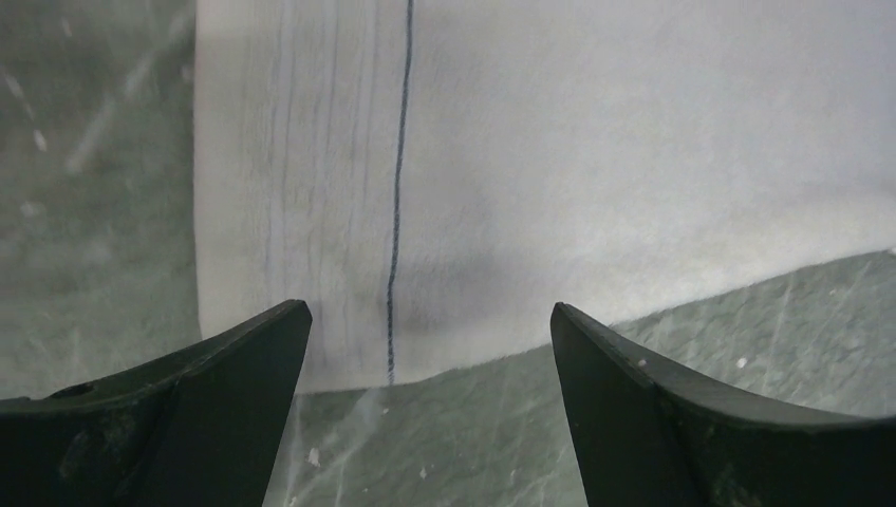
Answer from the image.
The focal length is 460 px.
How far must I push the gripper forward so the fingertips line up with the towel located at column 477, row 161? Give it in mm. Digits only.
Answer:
73
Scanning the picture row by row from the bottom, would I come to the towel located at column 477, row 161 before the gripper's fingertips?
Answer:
no
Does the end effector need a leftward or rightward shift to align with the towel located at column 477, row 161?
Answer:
right
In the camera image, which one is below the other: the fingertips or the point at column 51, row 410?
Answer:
the point at column 51, row 410
